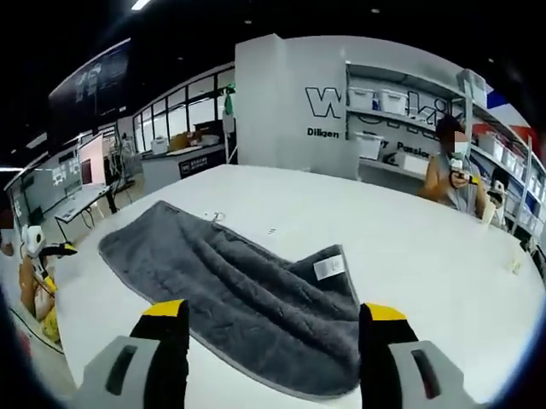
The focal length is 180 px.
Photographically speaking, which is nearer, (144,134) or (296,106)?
(296,106)

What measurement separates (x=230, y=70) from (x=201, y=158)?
6.863 feet

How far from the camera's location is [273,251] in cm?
38.6

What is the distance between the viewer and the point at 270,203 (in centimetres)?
59.8

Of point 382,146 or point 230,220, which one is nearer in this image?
point 230,220

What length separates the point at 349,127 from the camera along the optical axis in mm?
1925

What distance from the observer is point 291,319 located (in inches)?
8.58

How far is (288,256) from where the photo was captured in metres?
0.37

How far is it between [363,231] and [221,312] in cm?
39.0

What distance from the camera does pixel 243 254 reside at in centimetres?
33.4

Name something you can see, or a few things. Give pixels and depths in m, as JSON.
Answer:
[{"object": "white label", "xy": [328, 267], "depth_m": 0.285}, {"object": "towel", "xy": [230, 298], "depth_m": 0.260}]

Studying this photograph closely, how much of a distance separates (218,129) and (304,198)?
290.2 centimetres

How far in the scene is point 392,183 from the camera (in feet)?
5.95

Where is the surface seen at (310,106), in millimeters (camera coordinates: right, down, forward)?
(482, -1512, 2051)

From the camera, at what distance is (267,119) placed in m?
2.38

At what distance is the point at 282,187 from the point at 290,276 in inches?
19.17

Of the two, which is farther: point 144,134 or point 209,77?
point 144,134

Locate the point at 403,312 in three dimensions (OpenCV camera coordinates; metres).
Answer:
(0.223, 0.164, 0.220)
